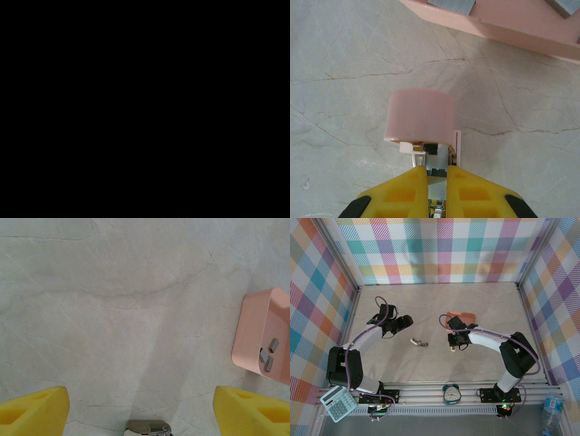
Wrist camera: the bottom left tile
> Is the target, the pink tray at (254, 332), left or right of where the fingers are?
Right.
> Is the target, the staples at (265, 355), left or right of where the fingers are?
Right.
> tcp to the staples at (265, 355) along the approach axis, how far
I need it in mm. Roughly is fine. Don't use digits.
Two hundred eight millimetres.
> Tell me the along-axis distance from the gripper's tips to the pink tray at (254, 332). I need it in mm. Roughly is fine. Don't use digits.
One hundred seventy-one millimetres.
